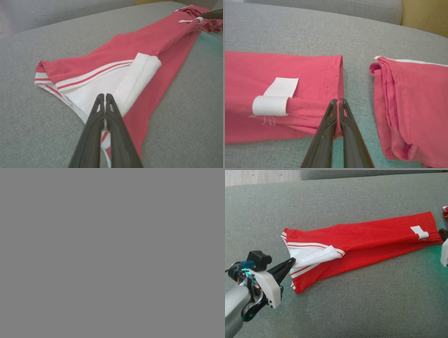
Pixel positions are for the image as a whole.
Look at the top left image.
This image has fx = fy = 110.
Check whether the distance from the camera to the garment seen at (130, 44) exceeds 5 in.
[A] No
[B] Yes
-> [B]
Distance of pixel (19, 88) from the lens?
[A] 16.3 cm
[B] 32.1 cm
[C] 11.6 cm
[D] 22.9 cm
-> [A]
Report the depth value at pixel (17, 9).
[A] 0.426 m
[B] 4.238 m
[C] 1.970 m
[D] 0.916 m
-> [A]
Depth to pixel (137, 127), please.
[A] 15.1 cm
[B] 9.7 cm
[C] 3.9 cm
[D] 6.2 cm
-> [A]
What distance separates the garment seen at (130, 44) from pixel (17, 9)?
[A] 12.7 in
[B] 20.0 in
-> [B]
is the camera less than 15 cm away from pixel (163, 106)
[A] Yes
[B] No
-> [B]
